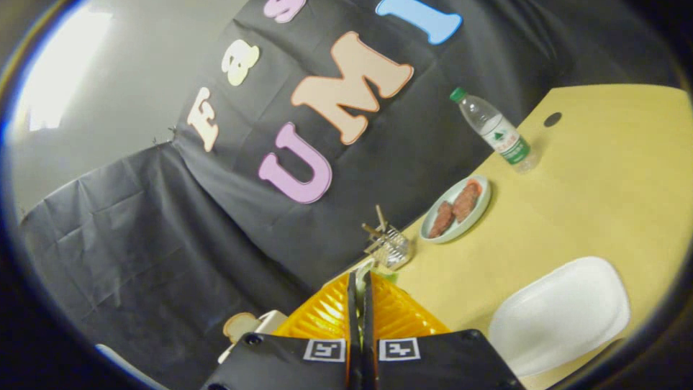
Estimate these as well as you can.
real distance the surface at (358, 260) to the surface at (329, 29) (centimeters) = 109.9
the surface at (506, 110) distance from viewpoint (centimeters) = 57.6
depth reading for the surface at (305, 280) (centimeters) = 111.8
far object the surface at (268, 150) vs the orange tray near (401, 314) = surface at (268, 150)
